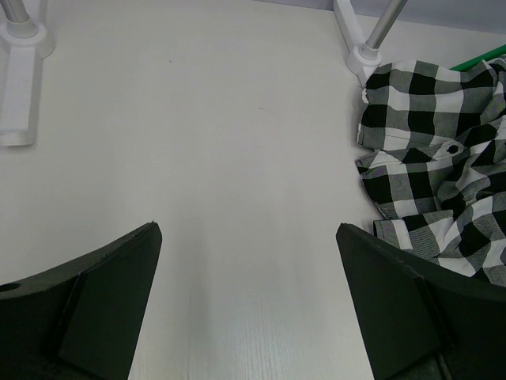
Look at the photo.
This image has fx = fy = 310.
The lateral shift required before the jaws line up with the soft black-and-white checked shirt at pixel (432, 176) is 273 mm to the right.
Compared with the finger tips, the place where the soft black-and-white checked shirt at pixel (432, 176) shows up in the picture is higher.
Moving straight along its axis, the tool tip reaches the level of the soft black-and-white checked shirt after 242 mm.
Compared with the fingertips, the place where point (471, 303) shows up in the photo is lower.
